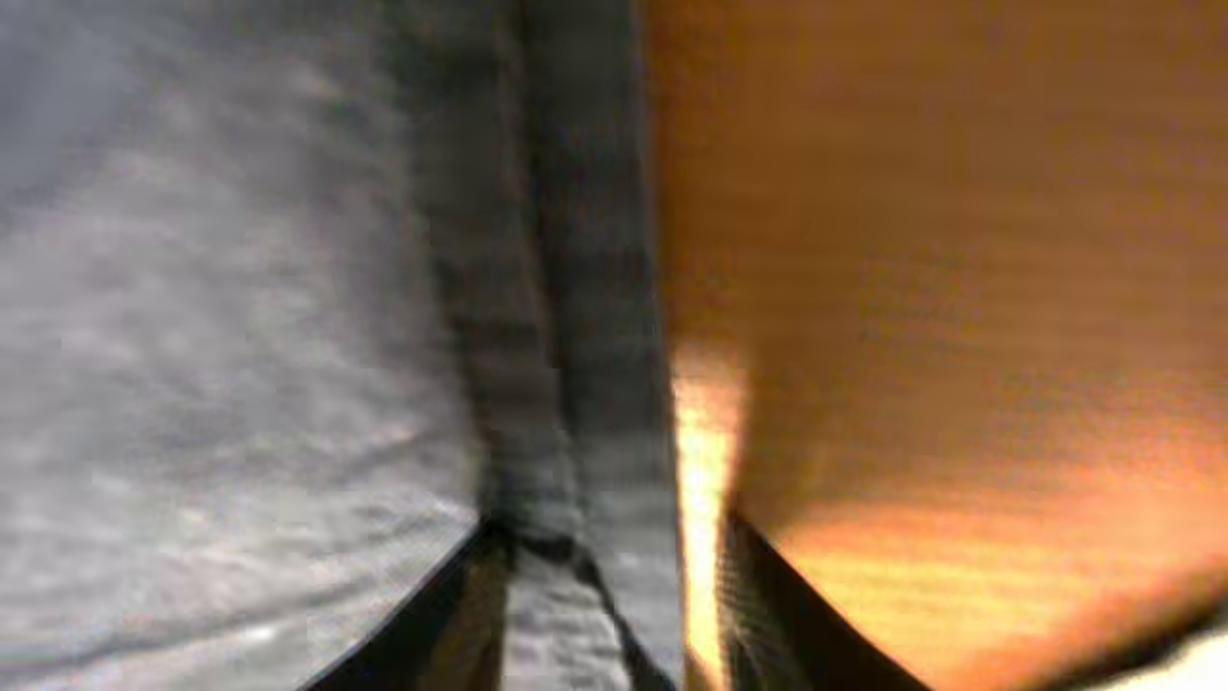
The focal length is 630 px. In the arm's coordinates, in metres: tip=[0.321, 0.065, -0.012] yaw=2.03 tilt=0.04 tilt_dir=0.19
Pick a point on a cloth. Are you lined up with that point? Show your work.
Cloth: at (559, 442)
Going straight down, the gripper lands at: (607, 564)
Gap right in the image: about -0.007 m
Gap up in the image: about 0.022 m
Image right, in the arm's axes = (cos(yaw), sin(yaw)) = (cos(2.03), sin(2.03)) = (-0.443, 0.896)
Image up, in the arm's axes = (-sin(yaw), cos(yaw)) = (-0.896, -0.443)
Move = gap right * image right + gap up * image up = -0.007 * (-0.443, 0.896) + 0.022 * (-0.896, -0.443) = (-0.017, -0.016) m
Goal = tip + move = (0.321, 0.065) + (-0.017, -0.016) = (0.304, 0.049) m
Length of the move = sqrt((-0.017)^2 + (-0.016)^2) = 0.023 m
Lined up (within 0.02 m)? 0.023 >= 0.02, so no
